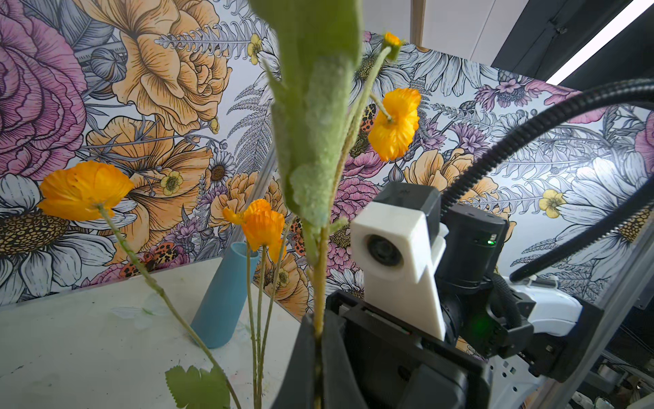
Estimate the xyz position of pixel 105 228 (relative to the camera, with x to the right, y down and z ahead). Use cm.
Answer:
(-48.0, 6.7, 51.6)

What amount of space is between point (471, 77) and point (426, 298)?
0.804 m

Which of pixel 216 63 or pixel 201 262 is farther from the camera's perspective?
pixel 201 262

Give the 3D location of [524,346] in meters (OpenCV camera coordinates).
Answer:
(0.184, 0.125, 0.205)

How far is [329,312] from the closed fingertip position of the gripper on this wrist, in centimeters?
1.0

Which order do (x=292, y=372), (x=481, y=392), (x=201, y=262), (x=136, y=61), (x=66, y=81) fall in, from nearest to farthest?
1. (x=292, y=372)
2. (x=481, y=392)
3. (x=66, y=81)
4. (x=136, y=61)
5. (x=201, y=262)

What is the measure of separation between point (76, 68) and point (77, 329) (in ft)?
1.431

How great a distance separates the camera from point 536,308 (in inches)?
10.35

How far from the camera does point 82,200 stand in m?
0.192

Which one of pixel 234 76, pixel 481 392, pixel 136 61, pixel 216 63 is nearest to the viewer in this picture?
pixel 481 392

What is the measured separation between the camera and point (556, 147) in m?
0.621

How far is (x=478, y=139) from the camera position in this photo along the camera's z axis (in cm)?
68.4

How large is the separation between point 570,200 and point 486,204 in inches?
7.31

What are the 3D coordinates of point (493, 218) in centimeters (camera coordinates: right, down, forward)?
(13.6, 1.6, 17.8)

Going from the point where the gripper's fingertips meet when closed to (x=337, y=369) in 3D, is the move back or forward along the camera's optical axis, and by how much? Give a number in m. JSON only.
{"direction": "back", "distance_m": 0.029}

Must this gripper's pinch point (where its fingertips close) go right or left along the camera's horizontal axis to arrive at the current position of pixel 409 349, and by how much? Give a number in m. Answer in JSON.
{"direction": "right", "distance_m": 0.049}

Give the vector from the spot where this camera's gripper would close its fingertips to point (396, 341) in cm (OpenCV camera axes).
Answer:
(4.4, 2.4, 3.2)

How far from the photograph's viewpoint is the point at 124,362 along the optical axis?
0.416 metres

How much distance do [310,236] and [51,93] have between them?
53.6cm

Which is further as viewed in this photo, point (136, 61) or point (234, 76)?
point (234, 76)

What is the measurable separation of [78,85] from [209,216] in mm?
458

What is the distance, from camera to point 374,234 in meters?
0.117

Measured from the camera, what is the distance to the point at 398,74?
0.774 meters

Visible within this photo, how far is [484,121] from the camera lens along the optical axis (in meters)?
0.682

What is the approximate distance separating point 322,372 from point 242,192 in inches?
33.86

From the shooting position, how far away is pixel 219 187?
76.1 cm

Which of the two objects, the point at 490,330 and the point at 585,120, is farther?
the point at 585,120
